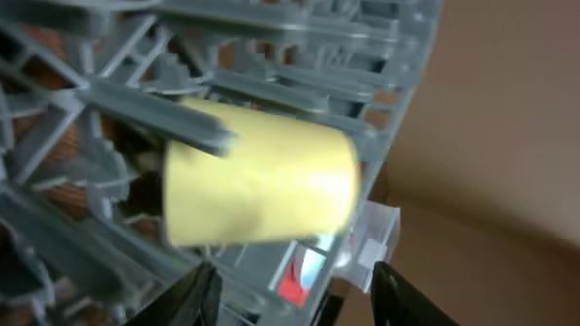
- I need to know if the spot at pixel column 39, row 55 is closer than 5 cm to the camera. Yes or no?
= no
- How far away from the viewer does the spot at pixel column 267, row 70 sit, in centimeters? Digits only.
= 23.1
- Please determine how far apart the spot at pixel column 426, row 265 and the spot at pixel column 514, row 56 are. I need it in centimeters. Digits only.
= 84.6
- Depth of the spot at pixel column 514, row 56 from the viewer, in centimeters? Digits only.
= 41.5
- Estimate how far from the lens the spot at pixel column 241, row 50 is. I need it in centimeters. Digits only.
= 21.4
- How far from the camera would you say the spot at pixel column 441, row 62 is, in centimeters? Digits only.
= 48.9
